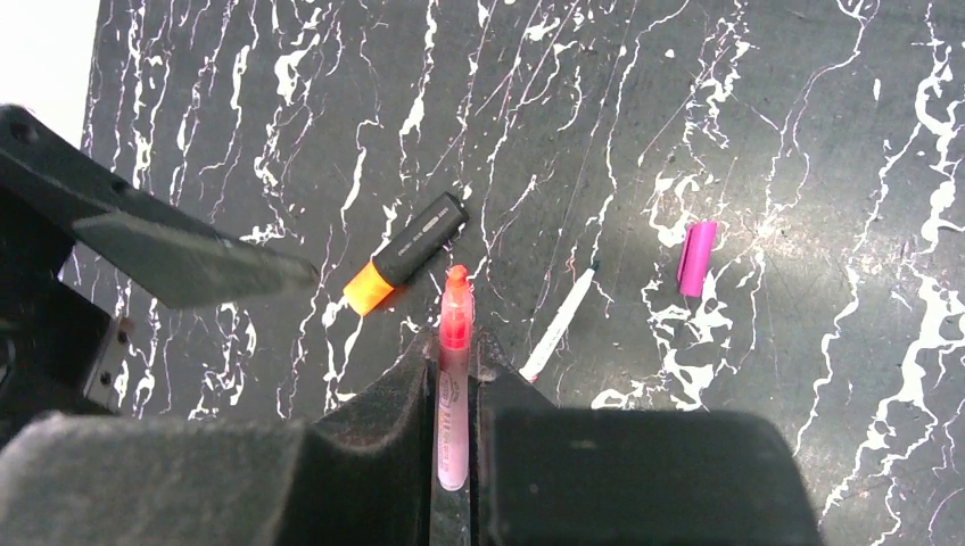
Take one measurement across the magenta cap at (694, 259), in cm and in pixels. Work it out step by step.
Physical size ~ 4.2 cm
Opposite edges: (686, 296), (704, 221)
Size in the image = sqrt((704 - 686)**2 + (296 - 221)**2) = 77 px
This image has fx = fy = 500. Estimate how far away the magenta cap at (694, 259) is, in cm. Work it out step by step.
Distance from the camera = focal length * physical size / size in the image = 500 * 4.2 / 77 = 27.3 cm
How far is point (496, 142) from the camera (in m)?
0.323
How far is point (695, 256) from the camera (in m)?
0.269
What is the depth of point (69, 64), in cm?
49.5
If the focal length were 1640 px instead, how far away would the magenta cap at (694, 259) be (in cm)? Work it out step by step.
Distance from the camera = focal length * physical size / size in the image = 1640 * 4.2 / 77 = 89.5 cm
